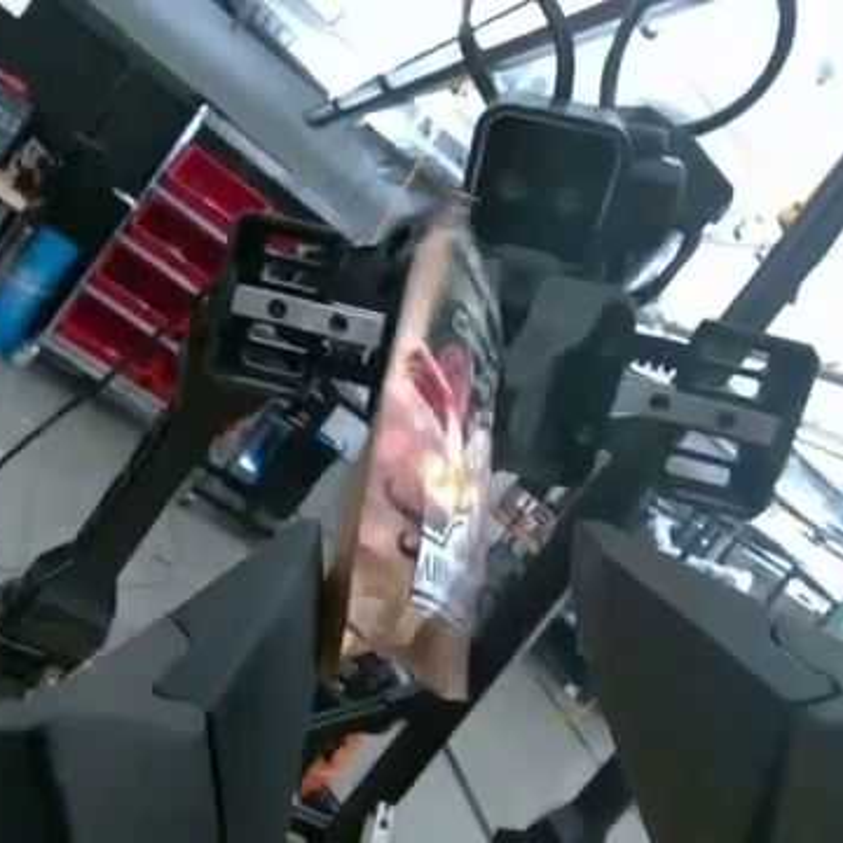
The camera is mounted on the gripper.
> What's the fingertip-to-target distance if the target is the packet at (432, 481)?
About 12 millimeters.
